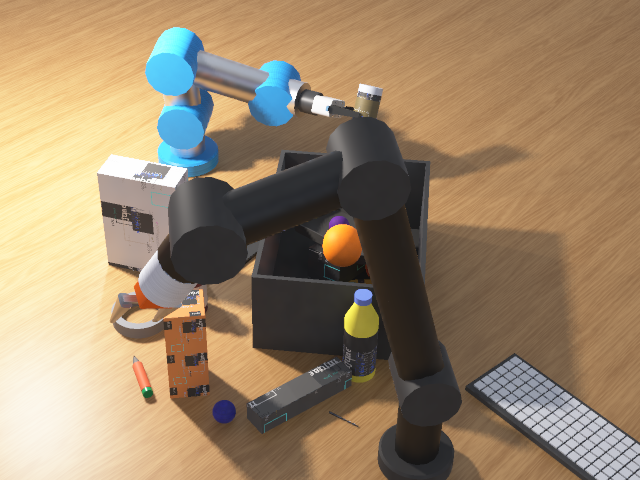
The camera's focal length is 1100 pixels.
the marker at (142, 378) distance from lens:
192 centimeters
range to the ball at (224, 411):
184 centimeters
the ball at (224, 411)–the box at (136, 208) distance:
46 centimeters
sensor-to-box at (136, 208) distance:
208 centimeters
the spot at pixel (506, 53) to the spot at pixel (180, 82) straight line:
101 centimeters
